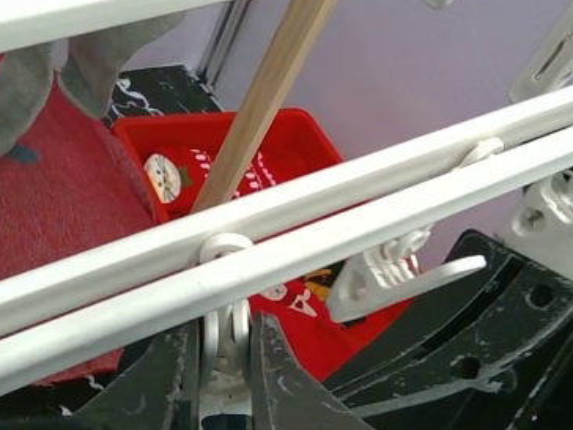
How far from the camera would you say the spot at pixel (x=55, y=311) is?
A) 58 mm
B) 115 mm
B

How far from the camera would you say the spot at pixel (x=191, y=369) is?
A) 107 mm
B) 71 mm
A

How far from the camera would you say the spot at pixel (x=479, y=156) is?
A) 81 mm
B) 511 mm
C) 150 mm
D) 276 mm
C

How far from the camera would you say the spot at pixel (x=73, y=344) is?
A) 109 mm
B) 26 mm
C) 13 mm
D) 54 mm
A

How far from the camera would you say the spot at pixel (x=457, y=145) is?
A) 149 mm
B) 325 mm
A

